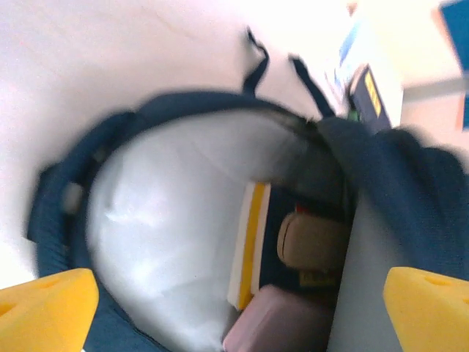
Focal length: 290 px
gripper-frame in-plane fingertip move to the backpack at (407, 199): 112 mm to the right, then 27 mm down.
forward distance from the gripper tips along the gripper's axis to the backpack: 95 mm.
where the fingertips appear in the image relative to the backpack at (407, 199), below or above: Below.
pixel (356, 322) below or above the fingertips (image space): Below.
